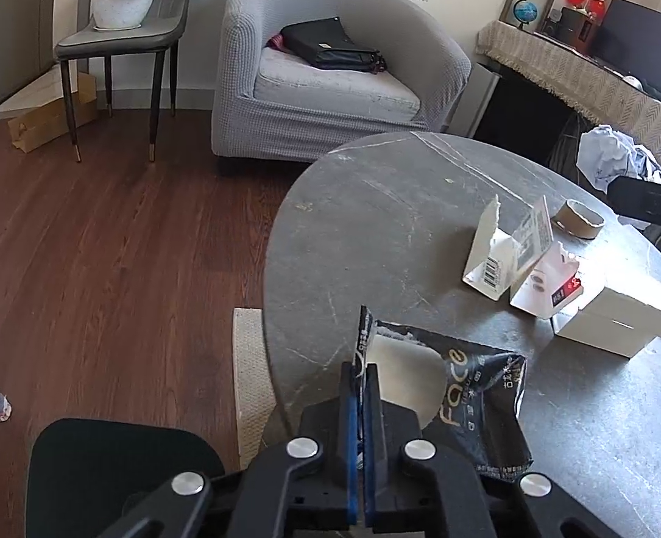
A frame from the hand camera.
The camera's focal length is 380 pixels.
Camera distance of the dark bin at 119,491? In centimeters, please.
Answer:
34.7 centimeters
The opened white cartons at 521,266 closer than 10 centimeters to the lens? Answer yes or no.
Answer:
no
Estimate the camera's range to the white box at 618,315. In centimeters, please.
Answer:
16.5 centimeters
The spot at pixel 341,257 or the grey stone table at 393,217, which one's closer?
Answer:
the spot at pixel 341,257
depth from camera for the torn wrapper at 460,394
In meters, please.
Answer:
0.127 meters
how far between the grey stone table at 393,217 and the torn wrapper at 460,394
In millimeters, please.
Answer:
135 millimeters
